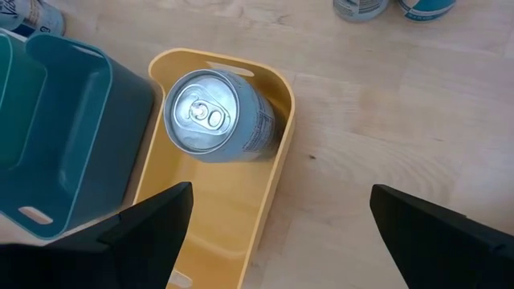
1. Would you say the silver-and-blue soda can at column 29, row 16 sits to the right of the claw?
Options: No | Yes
No
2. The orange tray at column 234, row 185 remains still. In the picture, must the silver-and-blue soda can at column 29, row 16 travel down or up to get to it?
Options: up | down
down
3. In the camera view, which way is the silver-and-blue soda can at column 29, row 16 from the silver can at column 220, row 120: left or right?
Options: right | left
left
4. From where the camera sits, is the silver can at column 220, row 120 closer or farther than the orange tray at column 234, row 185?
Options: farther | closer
closer
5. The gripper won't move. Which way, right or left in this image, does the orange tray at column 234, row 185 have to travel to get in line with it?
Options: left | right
right
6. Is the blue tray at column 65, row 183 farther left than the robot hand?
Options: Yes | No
Yes
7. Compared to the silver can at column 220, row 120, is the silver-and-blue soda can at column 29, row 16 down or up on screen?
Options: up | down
up
